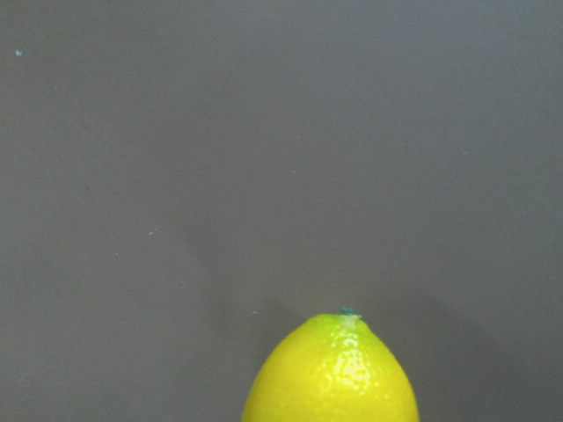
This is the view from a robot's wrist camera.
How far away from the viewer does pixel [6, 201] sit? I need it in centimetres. 18.5 centimetres.
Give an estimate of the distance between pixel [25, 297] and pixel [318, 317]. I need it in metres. 0.131 metres.
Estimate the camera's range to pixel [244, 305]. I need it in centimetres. 18.3 centimetres.
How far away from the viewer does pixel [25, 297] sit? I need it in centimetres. 18.2 centimetres.
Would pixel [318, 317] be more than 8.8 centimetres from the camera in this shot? Yes.
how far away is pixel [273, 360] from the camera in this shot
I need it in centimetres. 14.6 centimetres.
